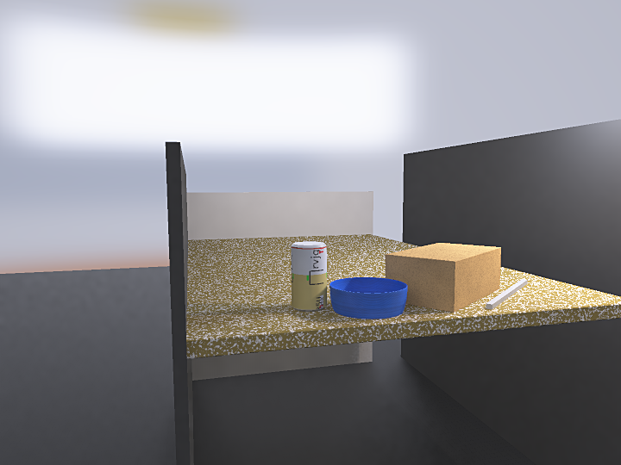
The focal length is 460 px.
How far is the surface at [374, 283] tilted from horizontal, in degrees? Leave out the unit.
87
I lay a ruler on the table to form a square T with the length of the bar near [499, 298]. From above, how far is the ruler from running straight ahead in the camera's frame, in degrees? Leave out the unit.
53
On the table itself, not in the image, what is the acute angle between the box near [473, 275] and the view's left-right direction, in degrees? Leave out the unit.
50
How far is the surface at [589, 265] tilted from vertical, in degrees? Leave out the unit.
0
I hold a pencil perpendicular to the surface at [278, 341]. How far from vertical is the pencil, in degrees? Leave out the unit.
90
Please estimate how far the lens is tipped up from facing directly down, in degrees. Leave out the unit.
85
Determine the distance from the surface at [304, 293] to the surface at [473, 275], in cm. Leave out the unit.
33.3
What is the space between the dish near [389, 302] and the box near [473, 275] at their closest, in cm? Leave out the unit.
0.7
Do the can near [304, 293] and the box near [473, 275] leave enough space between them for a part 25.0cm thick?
no
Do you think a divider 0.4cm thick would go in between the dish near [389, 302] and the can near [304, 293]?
yes
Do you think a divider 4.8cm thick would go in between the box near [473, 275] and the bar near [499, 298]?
no
